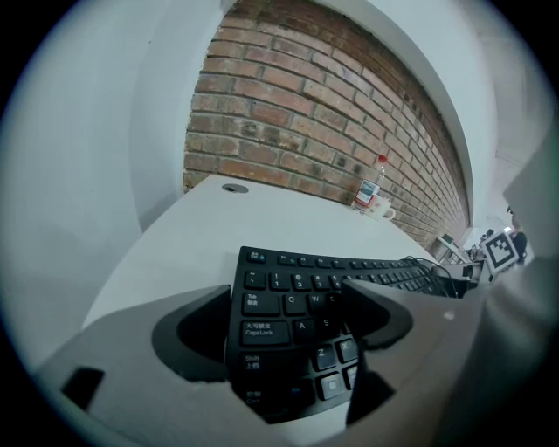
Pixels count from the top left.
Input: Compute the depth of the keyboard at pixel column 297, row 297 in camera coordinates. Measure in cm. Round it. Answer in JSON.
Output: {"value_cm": 10}
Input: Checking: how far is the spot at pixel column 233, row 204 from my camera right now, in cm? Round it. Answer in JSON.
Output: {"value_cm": 24}
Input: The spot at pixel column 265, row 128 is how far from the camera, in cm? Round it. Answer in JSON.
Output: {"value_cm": 32}
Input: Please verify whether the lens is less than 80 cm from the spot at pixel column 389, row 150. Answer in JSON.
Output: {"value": true}
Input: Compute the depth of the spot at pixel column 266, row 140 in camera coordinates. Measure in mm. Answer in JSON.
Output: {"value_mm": 342}
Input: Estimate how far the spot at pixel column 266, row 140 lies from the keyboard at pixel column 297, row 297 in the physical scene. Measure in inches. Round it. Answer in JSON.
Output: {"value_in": 15}
